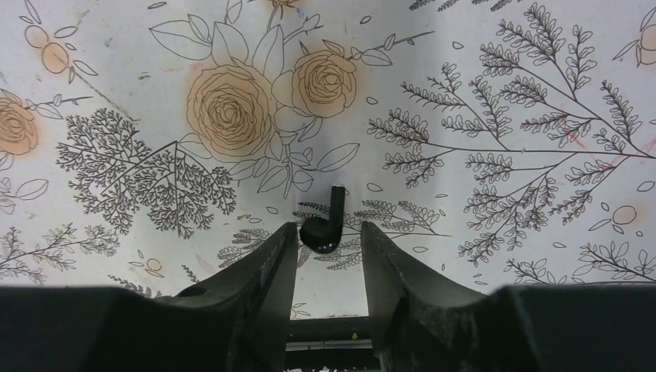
Q: Could you tell me how far to the left or right the earbud is from the fingers? [centimeters]
A: 0.4 cm to the left to line up with the earbud.
